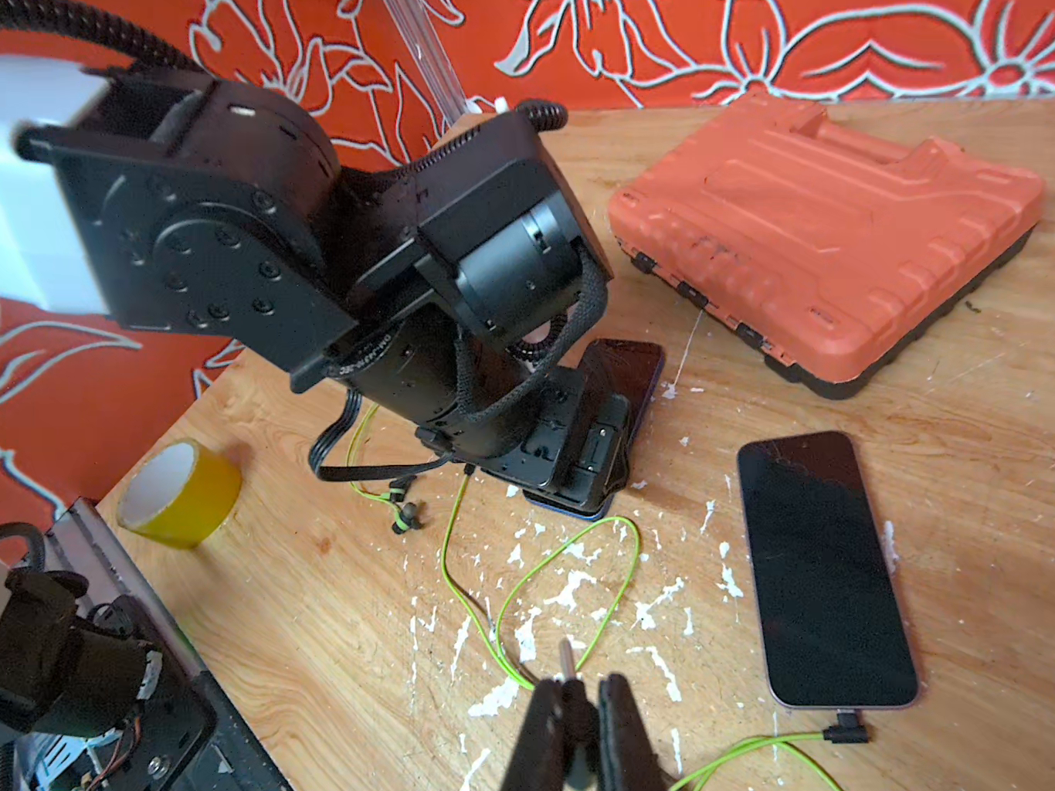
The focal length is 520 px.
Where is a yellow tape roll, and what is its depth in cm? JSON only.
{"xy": [174, 509], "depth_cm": 46.2}
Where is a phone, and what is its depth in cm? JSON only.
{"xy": [839, 657], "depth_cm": 27.1}
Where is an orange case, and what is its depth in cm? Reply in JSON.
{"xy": [828, 235], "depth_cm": 35.8}
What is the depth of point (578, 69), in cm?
69.4
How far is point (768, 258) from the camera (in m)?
0.365
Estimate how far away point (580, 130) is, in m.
0.671
